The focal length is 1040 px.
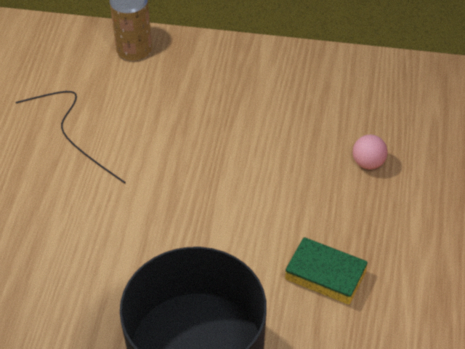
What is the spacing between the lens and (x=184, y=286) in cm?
154.5

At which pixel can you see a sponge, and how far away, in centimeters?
(326, 270), 155.9 centimeters

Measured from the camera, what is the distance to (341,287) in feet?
5.051

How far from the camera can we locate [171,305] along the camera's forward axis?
1.550 meters

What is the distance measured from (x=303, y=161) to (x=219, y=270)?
30.9cm

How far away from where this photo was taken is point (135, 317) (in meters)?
1.506

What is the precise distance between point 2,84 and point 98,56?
17.9 centimetres

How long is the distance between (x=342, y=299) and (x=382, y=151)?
272mm

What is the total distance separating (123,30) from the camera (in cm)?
183.2

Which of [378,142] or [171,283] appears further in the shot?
[378,142]

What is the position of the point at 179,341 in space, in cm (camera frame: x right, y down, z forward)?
(-7.6, 24.1, 151.0)

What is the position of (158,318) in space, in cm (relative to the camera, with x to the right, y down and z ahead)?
(-10.8, 21.2, 153.5)

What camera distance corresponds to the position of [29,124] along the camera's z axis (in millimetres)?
1794

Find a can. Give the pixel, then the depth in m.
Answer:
[131, 28], 1.827 m

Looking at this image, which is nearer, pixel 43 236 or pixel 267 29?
pixel 43 236

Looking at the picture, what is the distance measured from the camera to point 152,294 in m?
1.523

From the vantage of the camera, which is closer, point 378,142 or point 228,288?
point 228,288

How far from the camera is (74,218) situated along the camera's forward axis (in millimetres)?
1662

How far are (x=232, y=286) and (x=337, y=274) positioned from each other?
161mm
